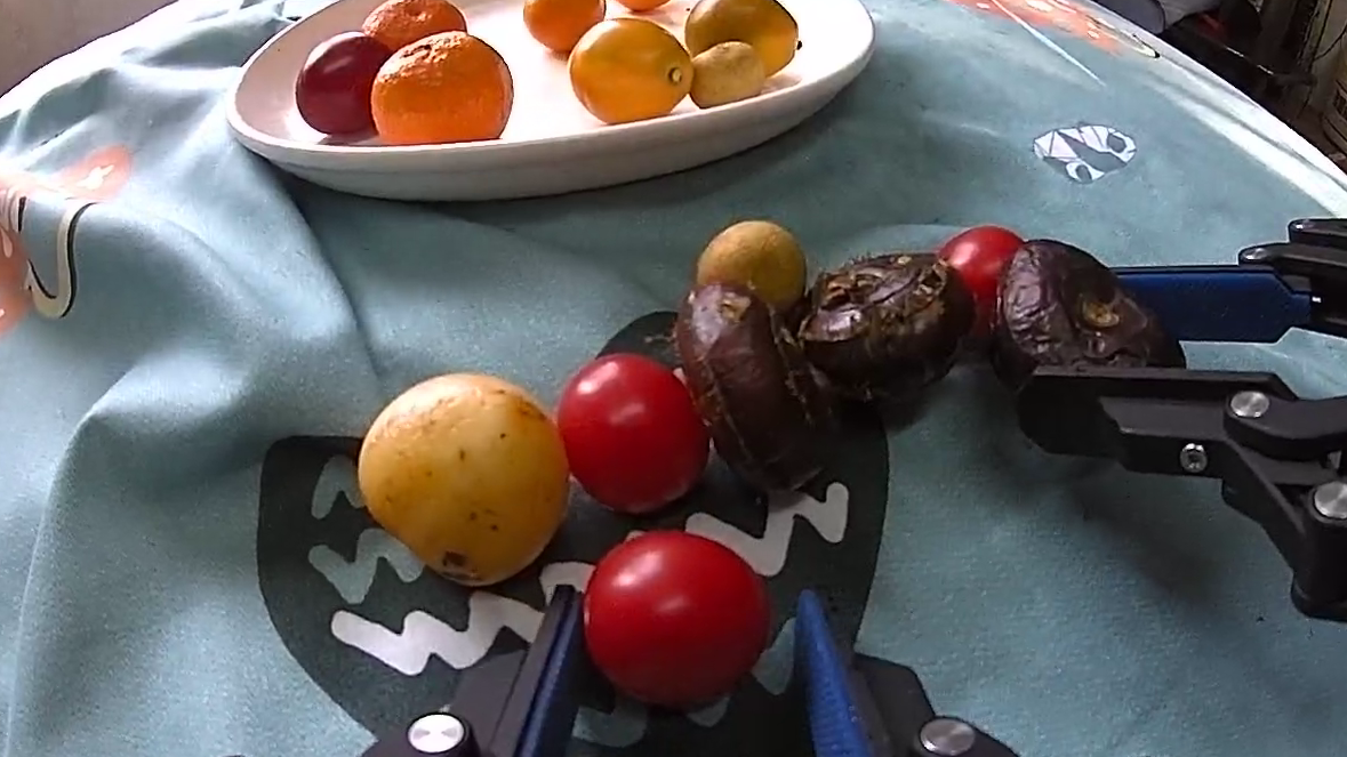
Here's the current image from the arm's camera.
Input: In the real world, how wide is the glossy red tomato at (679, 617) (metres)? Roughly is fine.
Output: I'd put it at 0.03 metres.
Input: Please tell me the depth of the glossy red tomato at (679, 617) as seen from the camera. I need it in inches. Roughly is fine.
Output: Its depth is about 4 inches.
